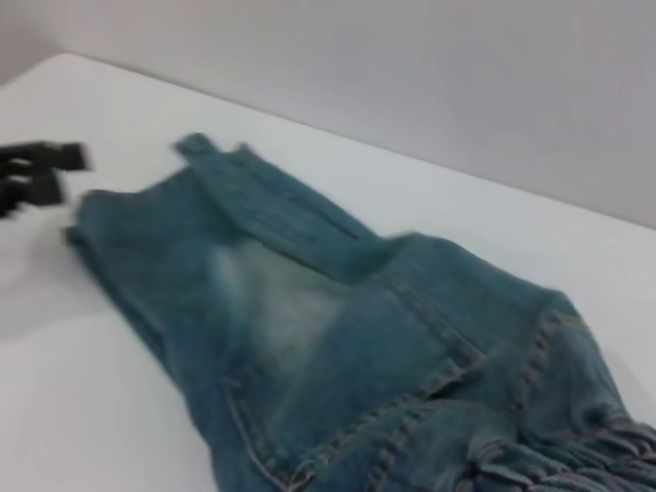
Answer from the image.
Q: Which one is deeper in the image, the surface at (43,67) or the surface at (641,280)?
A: surface at (43,67)
